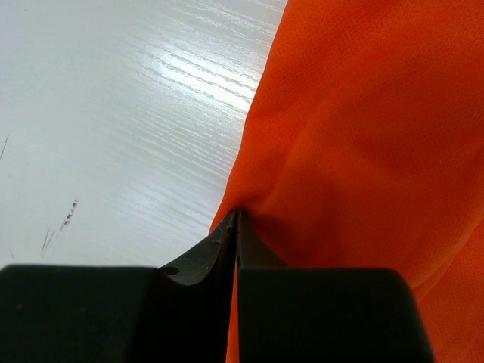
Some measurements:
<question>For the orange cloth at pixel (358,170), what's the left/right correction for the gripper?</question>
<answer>Around 0.052 m to the right.</answer>
